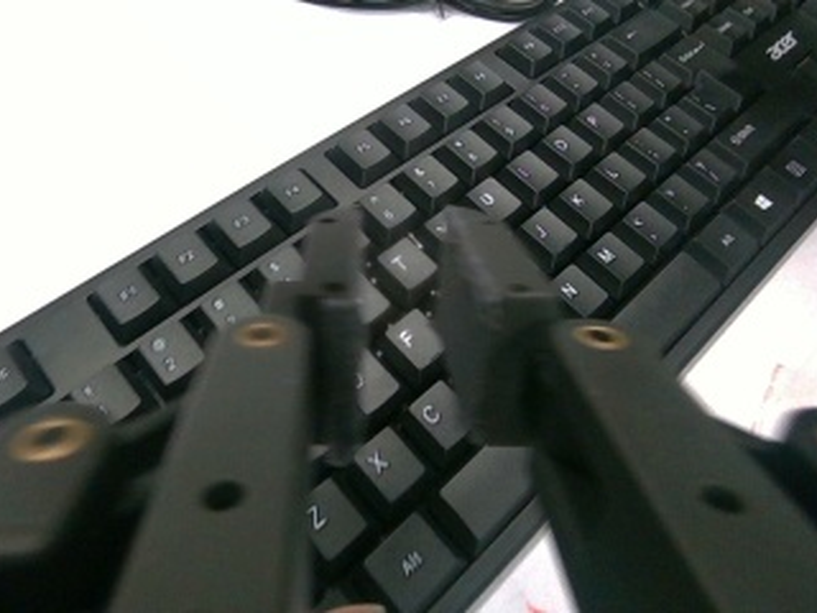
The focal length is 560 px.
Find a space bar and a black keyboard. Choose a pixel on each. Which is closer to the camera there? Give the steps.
Space bar: pixel (662, 312), depth ≈ 16.0 cm
Black keyboard: pixel (649, 134), depth ≈ 19.2 cm
Depths: 16.0 < 19.2
Closer: space bar
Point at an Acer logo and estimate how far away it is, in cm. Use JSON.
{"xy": [790, 42], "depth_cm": 23.2}
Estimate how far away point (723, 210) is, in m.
0.180
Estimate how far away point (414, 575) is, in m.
0.122
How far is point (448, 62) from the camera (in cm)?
23.7
